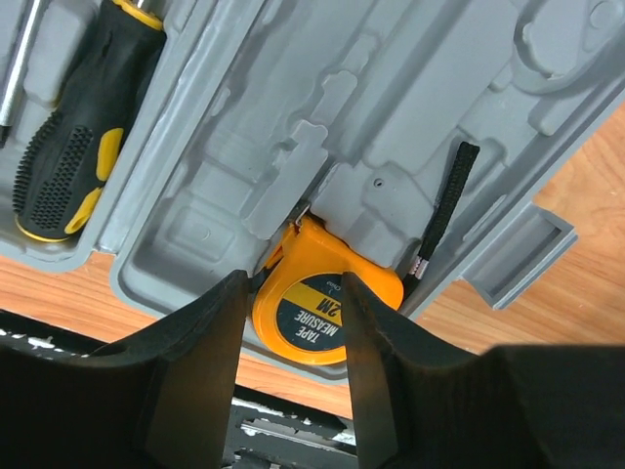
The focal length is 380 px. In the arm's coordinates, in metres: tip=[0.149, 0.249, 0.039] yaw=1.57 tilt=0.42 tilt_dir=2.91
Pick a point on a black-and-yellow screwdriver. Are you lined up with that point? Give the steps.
Black-and-yellow screwdriver: pixel (70, 156)
Spot straight below the gripper: (293, 281)
Error right in the image ≈ -0.068 m
Error up in the image ≈ 0.053 m
Image right, in the arm's axes = (cos(yaw), sin(yaw)) = (cos(1.57), sin(1.57)) = (0.001, 1.000)
Image up, in the arm's axes = (-sin(yaw), cos(yaw)) = (-1.000, 0.001)
Move = error right × image right + error up × image up = -0.068 × (0.001, 1.000) + 0.053 × (-1.000, 0.001) = (-0.053, -0.068) m
New position = tip + move = (0.149, 0.249) + (-0.053, -0.068) = (0.096, 0.181) m
Distance to move = √((-0.053)² + (-0.068)²) = 0.086 m
Lined up (within 0.02 m)? 0.086 ≥ 0.02, so no
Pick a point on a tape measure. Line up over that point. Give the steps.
Tape measure: pixel (296, 313)
Spot straight below the gripper: (293, 281)
Error right in the image ≈ 0.001 m
Error up in the image ≈ -0.014 m
Image right, in the arm's axes = (cos(yaw), sin(yaw)) = (cos(1.57), sin(1.57)) = (0.001, 1.000)
Image up, in the arm's axes = (-sin(yaw), cos(yaw)) = (-1.000, 0.001)
Move = error right × image right + error up × image up = 0.001 × (0.001, 1.000) + (-0.014) × (-1.000, 0.001) = (0.014, 0.001) m
New position = tip + move = (0.149, 0.249) + (0.014, 0.001) = (0.163, 0.250) m
Distance to move = √(0.014² + 0.001²) = 0.014 m
Already lined up (within 0.02 m)? 0.014 < 0.02, so yes
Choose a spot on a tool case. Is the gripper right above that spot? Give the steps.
Tool case: pixel (274, 95)
Spot straight below the gripper: (293, 281)
Error right in the image ≈ -0.004 m
Error up in the image ≈ 0.068 m
Image right, in the arm's axes = (cos(yaw), sin(yaw)) = (cos(1.57), sin(1.57)) = (0.001, 1.000)
Image up, in the arm's axes = (-sin(yaw), cos(yaw)) = (-1.000, 0.001)
Move = error right × image right + error up × image up = -0.004 × (0.001, 1.000) + 0.068 × (-1.000, 0.001) = (-0.068, -0.004) m
New position = tip + move = (0.149, 0.249) + (-0.068, -0.004) = (0.081, 0.245) m
Distance to move = √((-0.068)² + (-0.004)²) = 0.068 m
Lined up (within 0.02 m)? 0.068 ≥ 0.02, so no
